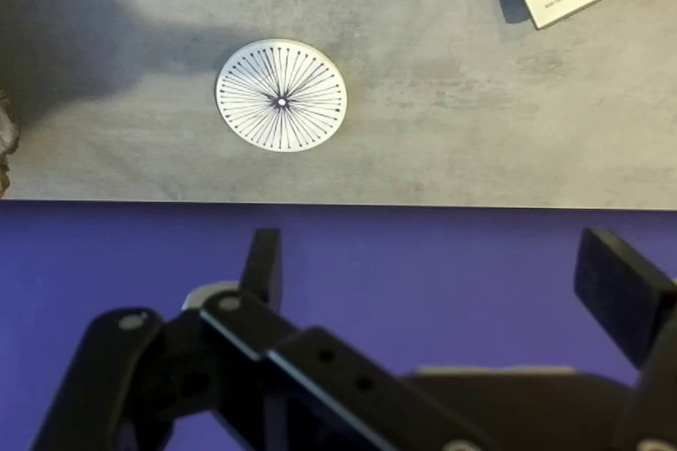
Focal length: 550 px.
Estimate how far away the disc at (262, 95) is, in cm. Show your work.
Real span ≈ 10.3 cm
Endpoints: (216, 95), (346, 95)
Apparent span = 346 - 216 = 130 px
Depth = focal length × real span / apparent span = 550 × 10.3 / 130 = 43.6 cm
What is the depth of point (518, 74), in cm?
42.2
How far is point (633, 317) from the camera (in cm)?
13.1
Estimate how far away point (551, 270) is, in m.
0.500
